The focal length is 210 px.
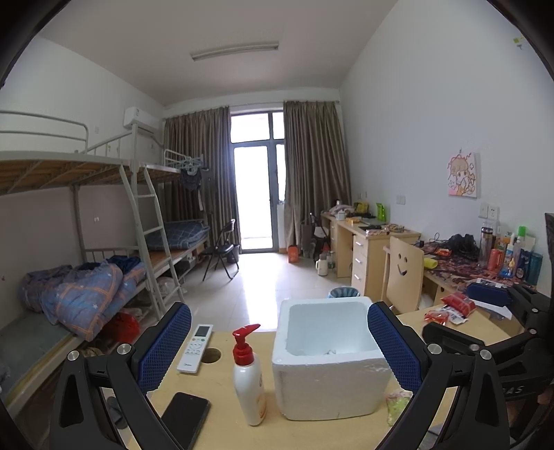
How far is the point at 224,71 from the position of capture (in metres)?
2.48

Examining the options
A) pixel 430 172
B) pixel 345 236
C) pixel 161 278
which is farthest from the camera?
pixel 345 236

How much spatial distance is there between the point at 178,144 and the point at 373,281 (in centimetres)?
378.5

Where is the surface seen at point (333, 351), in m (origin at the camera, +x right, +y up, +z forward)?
(0.117, -0.233, 0.400)

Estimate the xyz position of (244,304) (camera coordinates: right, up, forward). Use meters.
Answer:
(-0.347, -0.650, 2.110)

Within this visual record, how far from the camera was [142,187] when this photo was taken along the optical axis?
2933 millimetres

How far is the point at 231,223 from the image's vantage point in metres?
2.77

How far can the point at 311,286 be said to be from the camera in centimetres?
245.5

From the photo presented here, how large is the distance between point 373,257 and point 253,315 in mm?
1189

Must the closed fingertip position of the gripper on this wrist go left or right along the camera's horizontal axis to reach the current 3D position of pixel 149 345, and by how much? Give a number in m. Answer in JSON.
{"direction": "left", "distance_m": 0.053}

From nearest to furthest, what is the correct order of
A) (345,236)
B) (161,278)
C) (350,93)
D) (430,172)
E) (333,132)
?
(430,172)
(161,278)
(345,236)
(350,93)
(333,132)

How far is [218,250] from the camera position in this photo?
2.78m

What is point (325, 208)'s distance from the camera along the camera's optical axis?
3576 mm

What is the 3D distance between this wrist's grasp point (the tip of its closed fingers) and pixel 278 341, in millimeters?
186

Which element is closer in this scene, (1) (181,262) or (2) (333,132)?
(1) (181,262)

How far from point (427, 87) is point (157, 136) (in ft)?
13.25

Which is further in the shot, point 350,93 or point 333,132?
point 333,132

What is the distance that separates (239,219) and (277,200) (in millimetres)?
764

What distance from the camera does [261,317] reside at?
1880mm

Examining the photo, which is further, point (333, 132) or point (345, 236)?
point (333, 132)

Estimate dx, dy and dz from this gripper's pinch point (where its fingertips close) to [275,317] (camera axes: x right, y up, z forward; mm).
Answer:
(-30, -665, 1742)

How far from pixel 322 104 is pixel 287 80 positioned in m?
0.77

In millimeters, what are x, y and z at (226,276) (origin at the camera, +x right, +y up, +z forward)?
(-721, -482, 2867)

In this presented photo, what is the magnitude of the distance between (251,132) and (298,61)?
157.1cm

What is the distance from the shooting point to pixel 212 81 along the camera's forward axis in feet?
8.92

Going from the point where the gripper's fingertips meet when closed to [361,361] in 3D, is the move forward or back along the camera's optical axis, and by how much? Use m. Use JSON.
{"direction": "forward", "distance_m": 0.095}

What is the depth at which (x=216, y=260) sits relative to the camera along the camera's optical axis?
11.031ft
